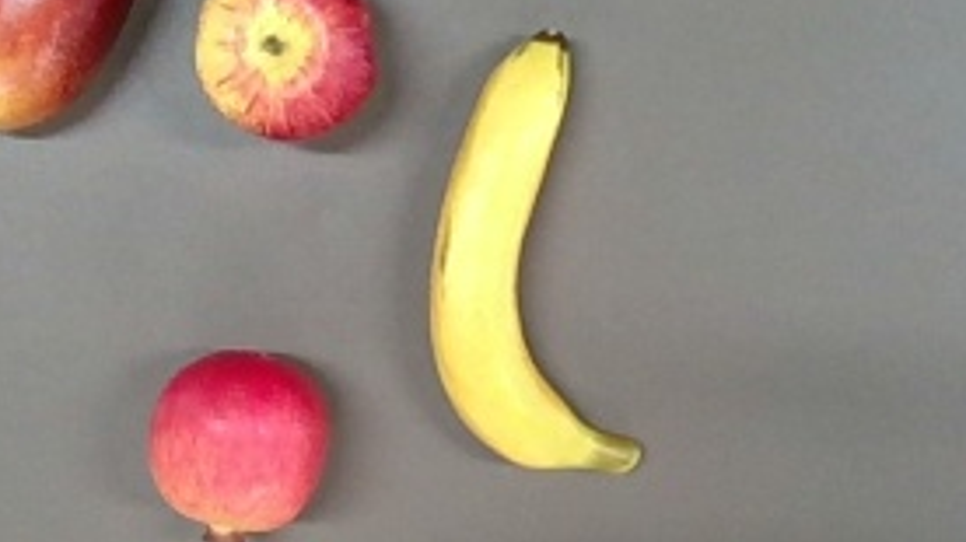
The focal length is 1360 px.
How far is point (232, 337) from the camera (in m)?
0.617
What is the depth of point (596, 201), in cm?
60.0
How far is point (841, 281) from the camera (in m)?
0.602
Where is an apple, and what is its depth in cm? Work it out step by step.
Position in the image: (281, 50)
Opposite edges: (197, 47), (372, 47)
Size in pixels = 372 - 197 = 175 px
Real size: about 6.9 cm
Distance from the camera = focal length * real size / size in pixels = 1360 * 6.9 / 175 = 53.6 cm
